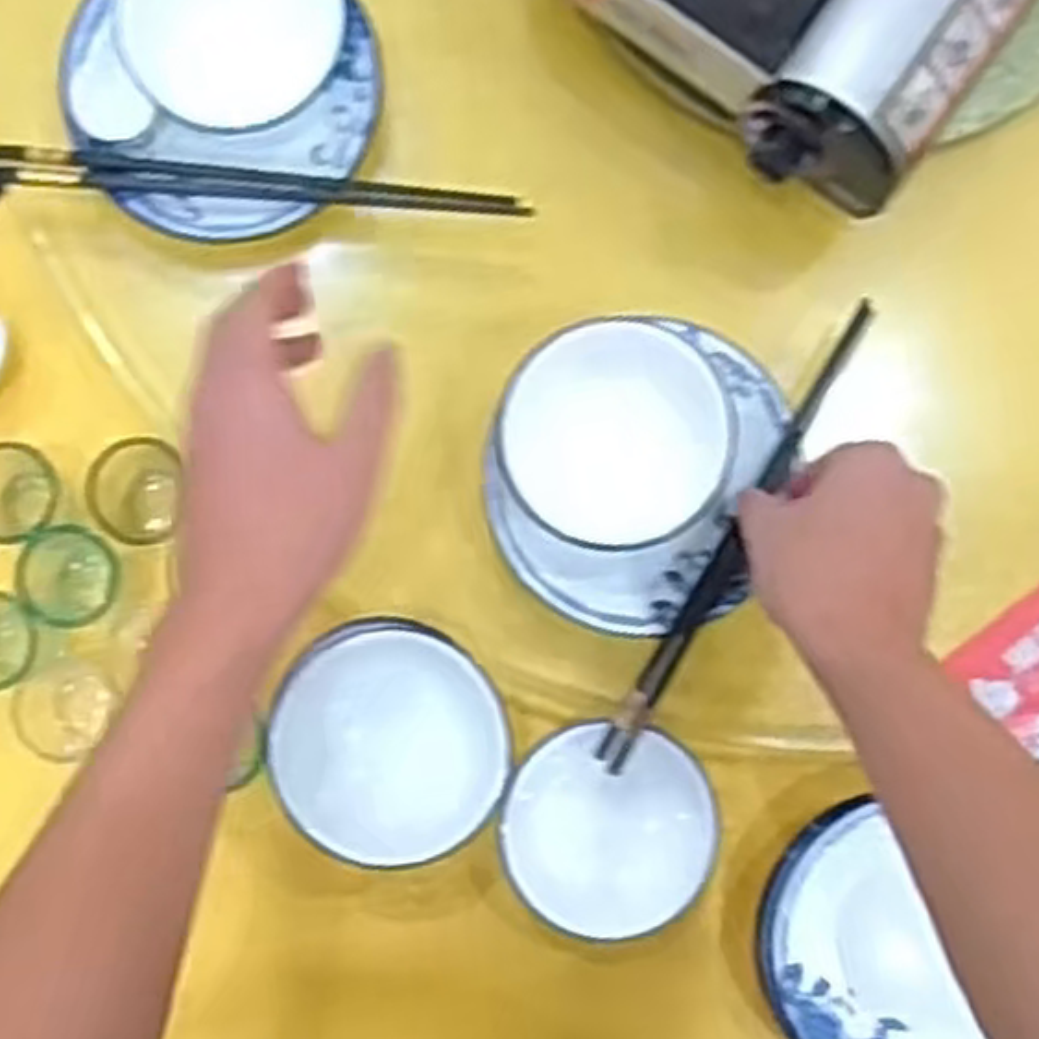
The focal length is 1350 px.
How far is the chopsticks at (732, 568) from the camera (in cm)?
68.7
